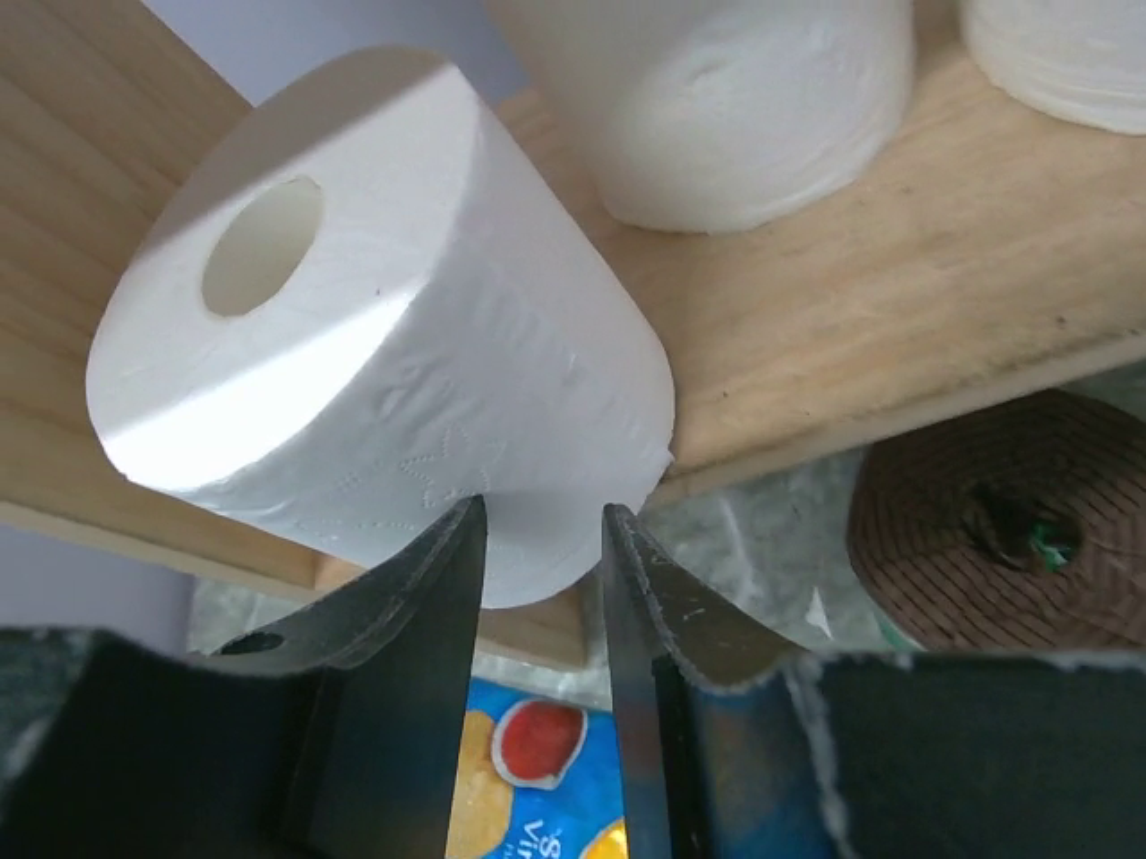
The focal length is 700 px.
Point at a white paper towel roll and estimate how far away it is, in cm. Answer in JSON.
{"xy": [364, 330], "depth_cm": 11.5}
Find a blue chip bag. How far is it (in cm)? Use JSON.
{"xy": [539, 761], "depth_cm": 36.5}
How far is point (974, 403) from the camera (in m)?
0.174
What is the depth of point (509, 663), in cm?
43.8
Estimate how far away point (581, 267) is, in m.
0.156
